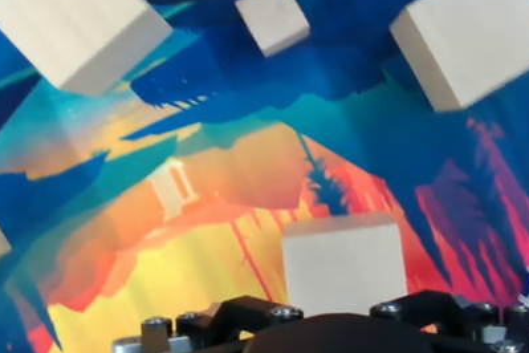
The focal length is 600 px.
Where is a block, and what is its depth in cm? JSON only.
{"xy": [60, 0], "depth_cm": 28.9}
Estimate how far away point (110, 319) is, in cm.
35.0
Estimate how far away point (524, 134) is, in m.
0.361
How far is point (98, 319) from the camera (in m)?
0.349
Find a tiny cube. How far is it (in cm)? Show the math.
Pixel: (269, 9)
Endpoints: (249, 31), (297, 5)
Apparent span = sqrt((297 - 249)**2 + (31 - 5)**2) = 55 px
Real span ~ 2.9 cm
Distance from the camera = focal length * real span / apparent span = 600 * 2.9 / 55 = 31.6 cm
